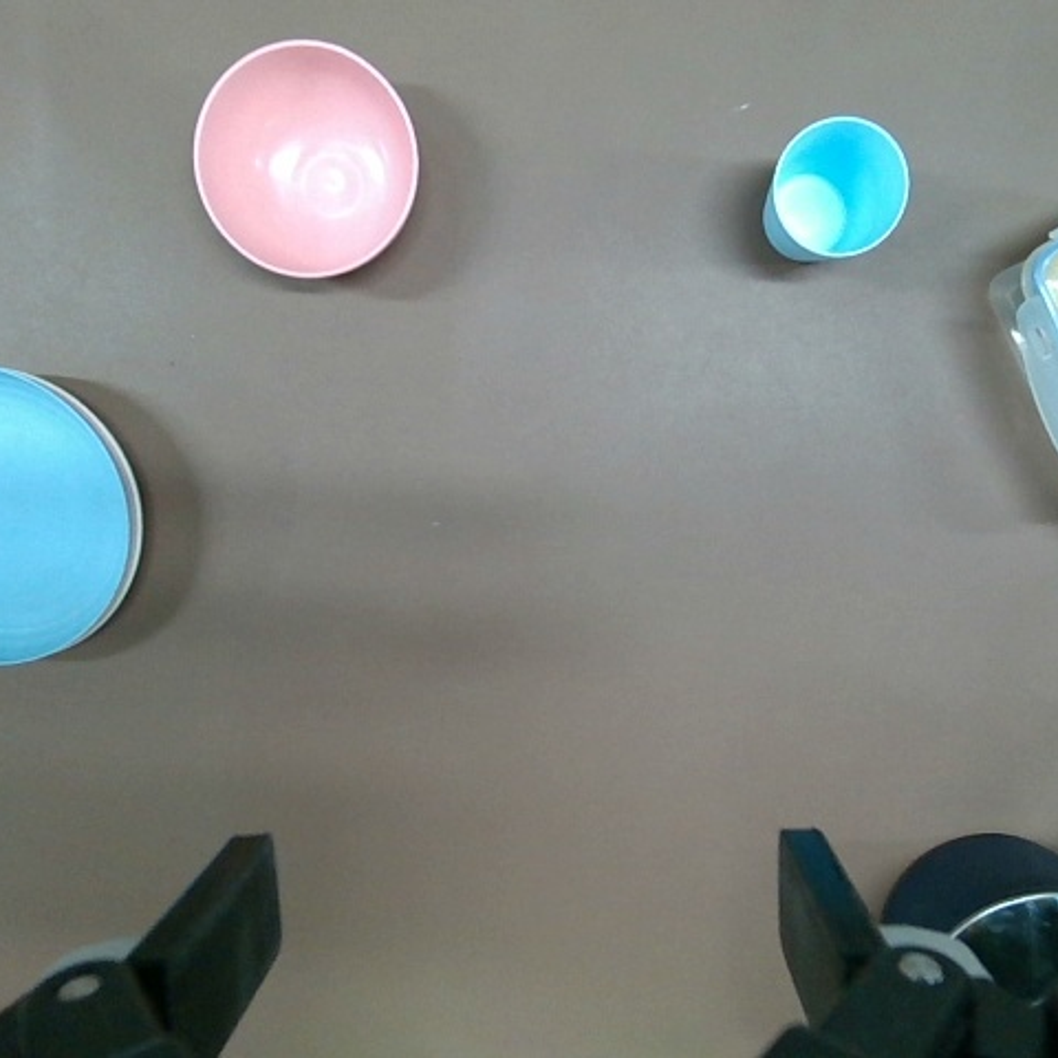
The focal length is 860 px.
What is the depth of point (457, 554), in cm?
59.2
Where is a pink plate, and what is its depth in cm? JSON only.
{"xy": [305, 137], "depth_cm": 53.9}
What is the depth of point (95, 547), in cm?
57.8
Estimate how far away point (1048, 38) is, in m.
0.538
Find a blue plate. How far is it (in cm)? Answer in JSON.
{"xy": [5, 490], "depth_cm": 57.3}
